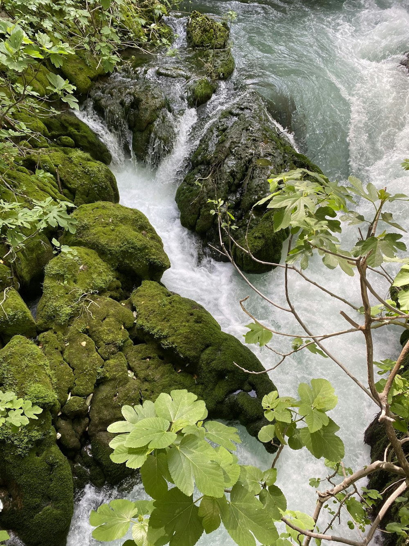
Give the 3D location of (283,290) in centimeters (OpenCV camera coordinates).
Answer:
(133, 29, 509)

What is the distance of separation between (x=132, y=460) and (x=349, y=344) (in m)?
4.36

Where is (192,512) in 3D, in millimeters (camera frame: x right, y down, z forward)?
(-33, 632, 801)

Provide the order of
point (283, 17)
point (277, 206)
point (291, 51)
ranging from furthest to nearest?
1. point (283, 17)
2. point (291, 51)
3. point (277, 206)

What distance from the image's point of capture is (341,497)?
5.59ft

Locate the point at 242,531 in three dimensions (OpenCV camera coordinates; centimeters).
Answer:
(10, 69, 81)

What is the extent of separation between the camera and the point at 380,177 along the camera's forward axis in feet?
19.4

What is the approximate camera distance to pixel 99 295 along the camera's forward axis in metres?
3.75

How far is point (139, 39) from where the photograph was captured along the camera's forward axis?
760 cm

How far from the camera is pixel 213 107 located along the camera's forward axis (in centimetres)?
691

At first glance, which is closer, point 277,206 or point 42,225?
point 277,206

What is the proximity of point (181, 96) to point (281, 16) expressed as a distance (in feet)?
20.2

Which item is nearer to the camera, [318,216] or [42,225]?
[318,216]

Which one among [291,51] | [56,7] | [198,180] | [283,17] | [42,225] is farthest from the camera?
[283,17]

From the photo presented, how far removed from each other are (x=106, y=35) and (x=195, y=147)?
2373 mm

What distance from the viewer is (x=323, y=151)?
6.52 meters

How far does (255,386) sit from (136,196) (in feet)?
14.8

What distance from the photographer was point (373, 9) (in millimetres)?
9883

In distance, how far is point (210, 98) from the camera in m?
7.03

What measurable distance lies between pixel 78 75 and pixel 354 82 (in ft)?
21.0

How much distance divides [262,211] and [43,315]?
149 inches

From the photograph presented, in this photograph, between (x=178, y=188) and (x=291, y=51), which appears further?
(x=291, y=51)

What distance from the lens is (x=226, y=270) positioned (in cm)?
542
